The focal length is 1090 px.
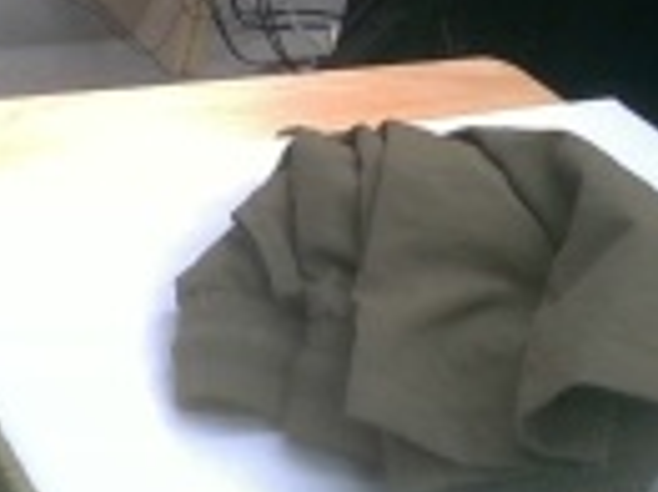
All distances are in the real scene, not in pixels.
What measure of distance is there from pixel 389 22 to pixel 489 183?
4.230ft

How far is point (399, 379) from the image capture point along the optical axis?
398 millimetres

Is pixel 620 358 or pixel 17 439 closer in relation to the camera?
pixel 620 358

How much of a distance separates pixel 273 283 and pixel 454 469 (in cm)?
9.9

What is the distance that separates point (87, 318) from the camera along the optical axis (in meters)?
0.456

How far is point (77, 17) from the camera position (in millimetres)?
2021

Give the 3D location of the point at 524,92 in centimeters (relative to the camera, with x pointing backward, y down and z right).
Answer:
(-82.4, -11.2, 13.9)

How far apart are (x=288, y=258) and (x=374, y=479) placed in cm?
9.3

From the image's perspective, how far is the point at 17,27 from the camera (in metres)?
1.930

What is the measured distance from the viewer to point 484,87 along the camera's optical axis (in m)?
0.809

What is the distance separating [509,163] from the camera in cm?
45.5

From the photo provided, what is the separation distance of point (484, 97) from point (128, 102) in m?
0.272

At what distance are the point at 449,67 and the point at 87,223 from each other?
390mm

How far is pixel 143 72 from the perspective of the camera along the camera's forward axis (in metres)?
1.923

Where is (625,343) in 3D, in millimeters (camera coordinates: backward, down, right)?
(-358, 30, 90)

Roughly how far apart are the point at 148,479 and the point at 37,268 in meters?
0.123

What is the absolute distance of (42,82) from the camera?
1792 mm

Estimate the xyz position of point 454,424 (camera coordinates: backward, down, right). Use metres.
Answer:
(-0.403, 0.064, 0.043)

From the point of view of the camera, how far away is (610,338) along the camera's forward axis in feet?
1.176
